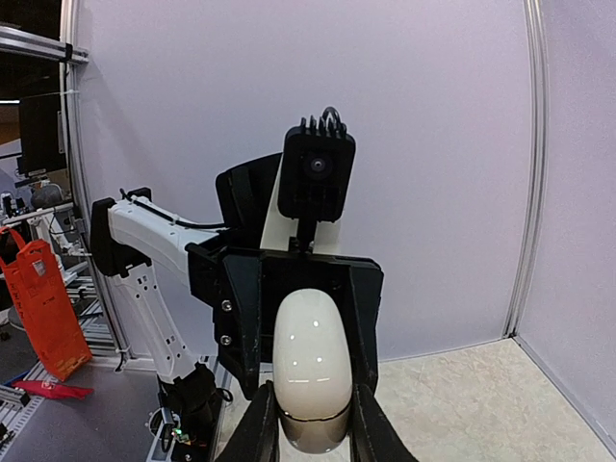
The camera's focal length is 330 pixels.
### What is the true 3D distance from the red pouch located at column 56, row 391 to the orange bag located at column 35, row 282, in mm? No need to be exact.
259

